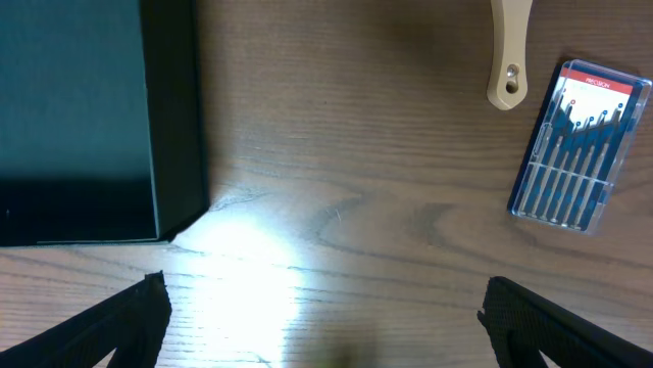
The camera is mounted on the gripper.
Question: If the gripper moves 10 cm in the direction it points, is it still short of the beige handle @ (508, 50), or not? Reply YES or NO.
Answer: YES

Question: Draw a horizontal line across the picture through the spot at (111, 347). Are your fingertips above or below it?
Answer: above

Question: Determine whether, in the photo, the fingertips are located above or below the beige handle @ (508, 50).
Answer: below

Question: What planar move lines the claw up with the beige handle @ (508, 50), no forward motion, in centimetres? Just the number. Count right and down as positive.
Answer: [14, -6]

